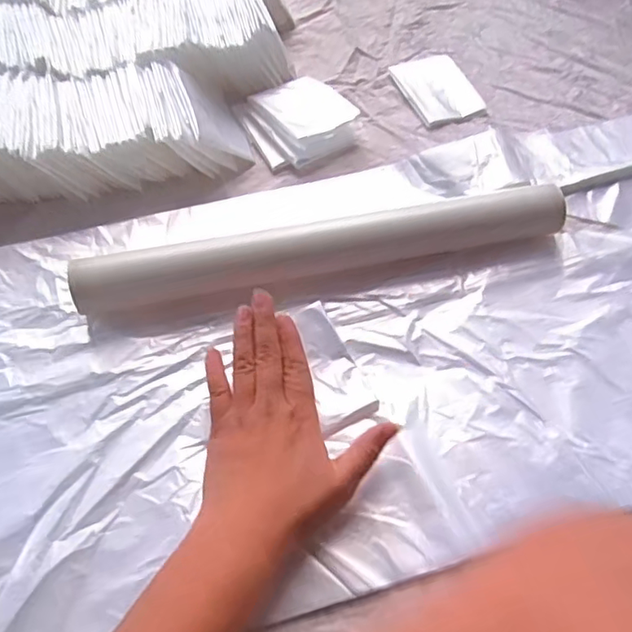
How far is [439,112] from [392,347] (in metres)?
0.249

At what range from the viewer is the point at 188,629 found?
26.1cm

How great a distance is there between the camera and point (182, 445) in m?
0.366

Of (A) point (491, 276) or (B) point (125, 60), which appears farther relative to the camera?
(B) point (125, 60)

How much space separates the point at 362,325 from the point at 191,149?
0.199m

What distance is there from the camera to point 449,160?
0.475 metres

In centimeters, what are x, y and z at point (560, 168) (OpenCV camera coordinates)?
(20.8, -12.5, 48.6)

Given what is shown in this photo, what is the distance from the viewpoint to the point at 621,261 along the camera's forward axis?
43.2 cm

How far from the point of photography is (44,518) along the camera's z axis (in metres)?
0.342

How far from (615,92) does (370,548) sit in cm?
47.5

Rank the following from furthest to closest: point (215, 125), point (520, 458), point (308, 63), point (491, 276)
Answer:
point (308, 63) → point (215, 125) → point (491, 276) → point (520, 458)

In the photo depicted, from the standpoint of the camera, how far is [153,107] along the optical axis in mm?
458

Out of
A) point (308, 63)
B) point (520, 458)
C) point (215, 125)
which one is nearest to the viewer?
point (520, 458)

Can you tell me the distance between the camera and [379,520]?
34.7cm

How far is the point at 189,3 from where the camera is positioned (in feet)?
1.698

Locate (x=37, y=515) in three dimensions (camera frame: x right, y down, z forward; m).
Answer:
(-0.167, 0.120, 0.343)

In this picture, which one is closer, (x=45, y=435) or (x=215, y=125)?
(x=45, y=435)

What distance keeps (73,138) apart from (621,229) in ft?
1.427

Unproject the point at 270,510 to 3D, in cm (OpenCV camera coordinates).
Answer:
(-2.5, 10.6, 31.2)

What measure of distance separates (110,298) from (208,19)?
0.907 ft

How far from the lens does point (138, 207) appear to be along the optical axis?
1.595 ft

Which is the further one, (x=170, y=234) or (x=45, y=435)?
(x=170, y=234)

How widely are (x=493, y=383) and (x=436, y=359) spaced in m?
0.041
